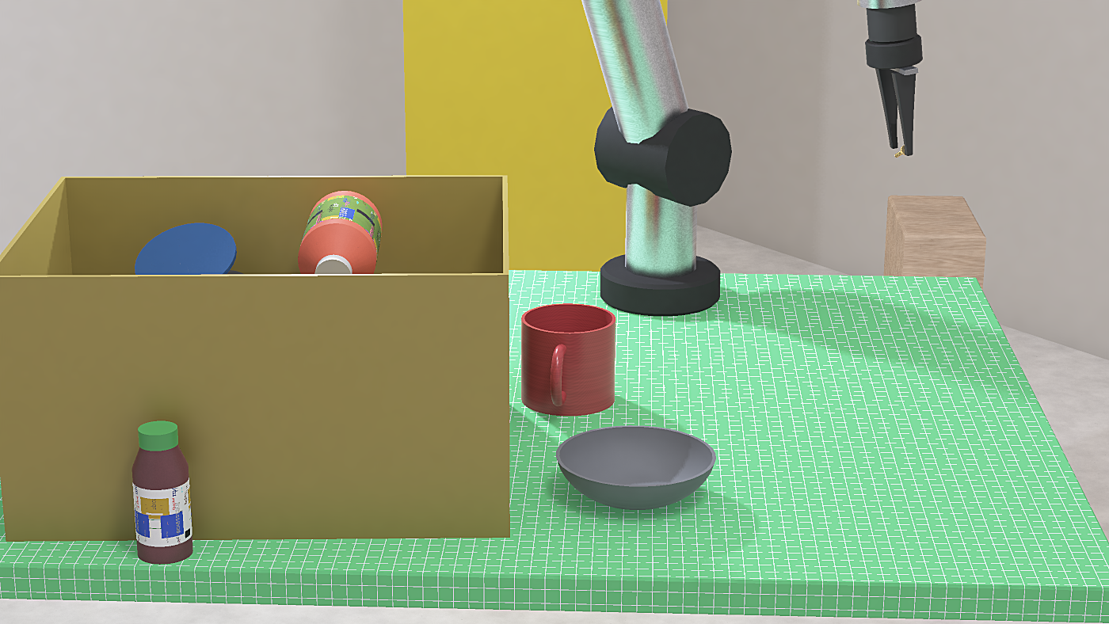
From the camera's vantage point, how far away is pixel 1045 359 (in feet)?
13.785

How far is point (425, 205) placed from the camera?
1877mm

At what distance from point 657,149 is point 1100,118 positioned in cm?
220.6

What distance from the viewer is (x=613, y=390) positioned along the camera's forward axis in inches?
76.35

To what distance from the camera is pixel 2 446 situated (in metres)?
1.624

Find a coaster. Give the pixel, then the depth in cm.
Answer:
(188, 252), 181.0 cm

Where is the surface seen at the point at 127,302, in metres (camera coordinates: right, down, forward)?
(-0.327, -0.007, 1.589)

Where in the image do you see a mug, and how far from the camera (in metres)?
(568,359), 1.895 metres

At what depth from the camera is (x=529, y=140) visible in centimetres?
362.0

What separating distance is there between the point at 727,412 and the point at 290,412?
474 millimetres

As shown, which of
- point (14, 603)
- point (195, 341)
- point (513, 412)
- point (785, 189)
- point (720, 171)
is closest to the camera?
point (195, 341)

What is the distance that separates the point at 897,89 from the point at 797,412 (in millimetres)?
628

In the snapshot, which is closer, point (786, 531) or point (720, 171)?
point (786, 531)

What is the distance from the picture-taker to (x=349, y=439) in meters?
1.629

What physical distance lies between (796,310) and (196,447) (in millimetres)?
797

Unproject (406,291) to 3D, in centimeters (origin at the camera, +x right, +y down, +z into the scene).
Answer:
(-11.3, -1.5, 159.2)

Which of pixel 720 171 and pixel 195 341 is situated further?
pixel 720 171

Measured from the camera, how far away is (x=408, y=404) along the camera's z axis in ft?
5.320

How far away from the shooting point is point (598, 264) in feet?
12.092
